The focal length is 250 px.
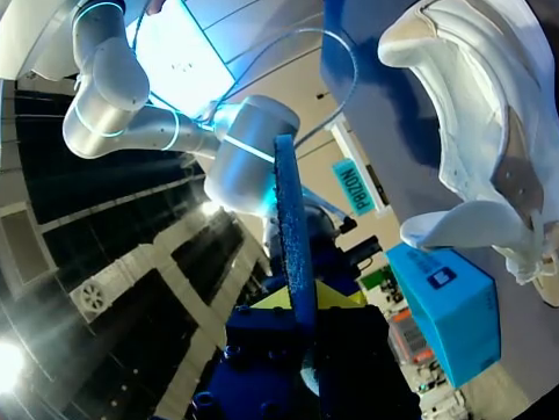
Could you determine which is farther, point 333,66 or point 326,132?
point 326,132

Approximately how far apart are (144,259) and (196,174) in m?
2.799

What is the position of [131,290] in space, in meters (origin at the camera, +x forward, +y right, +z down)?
(3.890, -2.843, 1.571)

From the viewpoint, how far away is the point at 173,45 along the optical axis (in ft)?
4.550

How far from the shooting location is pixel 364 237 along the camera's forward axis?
2.542m

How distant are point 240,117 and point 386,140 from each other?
1.373 ft

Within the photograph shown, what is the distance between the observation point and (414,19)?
0.094 meters

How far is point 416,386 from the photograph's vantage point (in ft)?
19.227

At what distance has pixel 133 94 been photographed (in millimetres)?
300

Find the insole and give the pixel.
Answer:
[290,218]

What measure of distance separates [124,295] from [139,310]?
419 mm

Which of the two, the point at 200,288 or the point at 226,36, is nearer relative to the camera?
the point at 226,36

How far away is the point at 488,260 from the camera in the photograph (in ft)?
1.003

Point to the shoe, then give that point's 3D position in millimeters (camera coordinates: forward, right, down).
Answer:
(506, 136), at (76, 108, -33)

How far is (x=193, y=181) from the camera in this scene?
621.4 centimetres

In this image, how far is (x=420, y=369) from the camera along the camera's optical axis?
20.132ft

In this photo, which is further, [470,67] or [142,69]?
[142,69]

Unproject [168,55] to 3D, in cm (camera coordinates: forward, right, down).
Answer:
(142.8, -86.9, -111.5)

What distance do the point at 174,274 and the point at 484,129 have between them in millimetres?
5587
